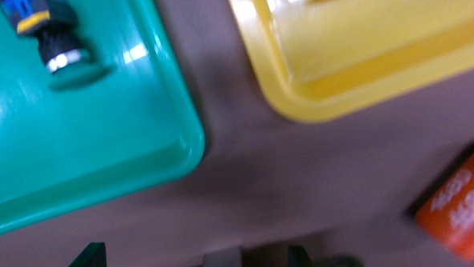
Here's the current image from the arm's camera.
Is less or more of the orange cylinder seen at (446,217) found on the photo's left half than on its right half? less
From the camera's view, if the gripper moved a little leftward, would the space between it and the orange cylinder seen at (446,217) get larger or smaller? larger
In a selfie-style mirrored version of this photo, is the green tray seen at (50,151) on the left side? no
